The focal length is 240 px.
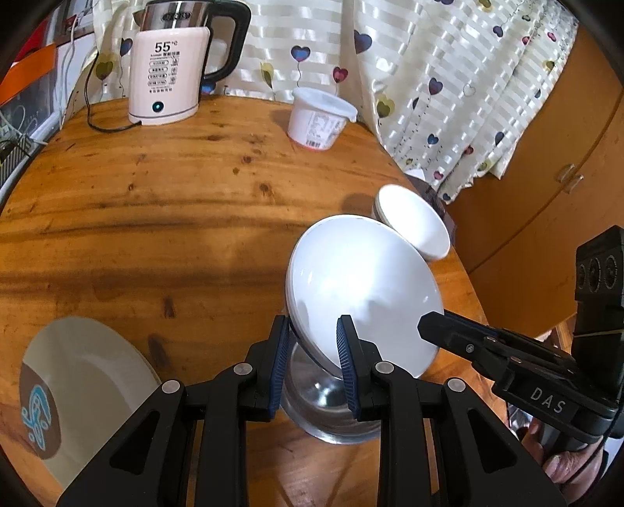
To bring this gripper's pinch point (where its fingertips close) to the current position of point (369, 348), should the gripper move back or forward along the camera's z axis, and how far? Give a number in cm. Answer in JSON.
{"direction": "back", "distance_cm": 3.8}

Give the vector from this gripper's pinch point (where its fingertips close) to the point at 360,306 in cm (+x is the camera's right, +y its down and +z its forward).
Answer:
(3.7, -0.1, 4.1)

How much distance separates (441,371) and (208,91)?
0.677 metres

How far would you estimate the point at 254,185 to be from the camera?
11.41 inches

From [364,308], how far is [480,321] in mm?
272

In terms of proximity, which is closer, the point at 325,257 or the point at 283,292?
the point at 325,257

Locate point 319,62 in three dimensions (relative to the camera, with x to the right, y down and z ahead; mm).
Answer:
(24, -496, 444)

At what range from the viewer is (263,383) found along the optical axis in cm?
7.4

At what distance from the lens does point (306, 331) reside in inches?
4.43

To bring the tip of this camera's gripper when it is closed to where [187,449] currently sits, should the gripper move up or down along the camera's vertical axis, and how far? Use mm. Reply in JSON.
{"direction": "down", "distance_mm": 25}

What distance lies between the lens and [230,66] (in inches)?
12.24

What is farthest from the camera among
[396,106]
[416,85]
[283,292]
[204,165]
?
[396,106]

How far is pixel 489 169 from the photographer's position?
0.712 m

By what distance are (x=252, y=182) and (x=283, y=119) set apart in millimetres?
243

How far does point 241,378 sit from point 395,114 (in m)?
0.744

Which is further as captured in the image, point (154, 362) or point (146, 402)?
point (154, 362)

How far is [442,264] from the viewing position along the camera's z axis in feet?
1.112

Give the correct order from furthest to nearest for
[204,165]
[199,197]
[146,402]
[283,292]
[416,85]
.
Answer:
[416,85] > [204,165] > [199,197] > [283,292] > [146,402]

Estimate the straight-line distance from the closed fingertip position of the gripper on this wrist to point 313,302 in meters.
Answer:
0.020

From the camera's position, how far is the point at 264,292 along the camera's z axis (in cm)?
21.6

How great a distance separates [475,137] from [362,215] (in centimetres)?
75.1

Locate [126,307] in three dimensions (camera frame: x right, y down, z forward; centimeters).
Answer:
(-15.8, 3.9, 15.8)

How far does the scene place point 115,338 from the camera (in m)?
0.117

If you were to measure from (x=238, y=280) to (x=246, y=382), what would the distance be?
0.486 ft

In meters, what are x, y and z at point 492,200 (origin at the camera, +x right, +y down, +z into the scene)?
(0.758, -0.254, 0.761)

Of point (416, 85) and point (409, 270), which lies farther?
point (416, 85)

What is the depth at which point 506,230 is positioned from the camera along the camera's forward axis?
72.3 centimetres
